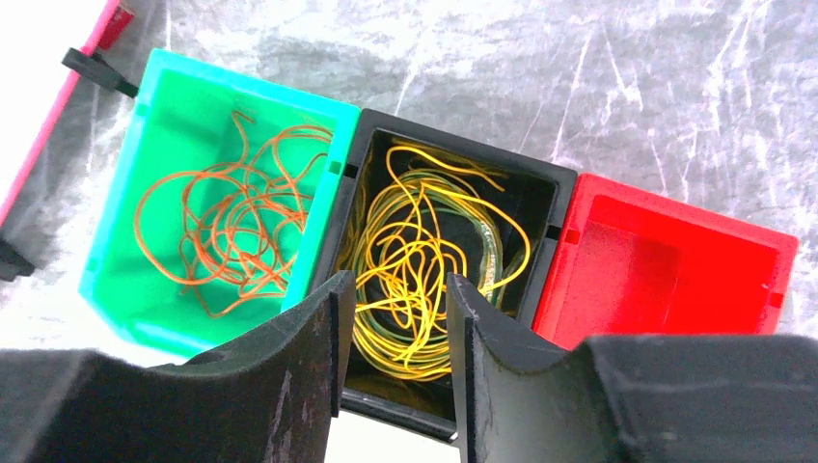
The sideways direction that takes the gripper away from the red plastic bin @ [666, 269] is left.
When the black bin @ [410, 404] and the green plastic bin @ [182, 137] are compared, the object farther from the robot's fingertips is the green plastic bin.
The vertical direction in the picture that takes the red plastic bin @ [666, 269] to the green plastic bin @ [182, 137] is up.
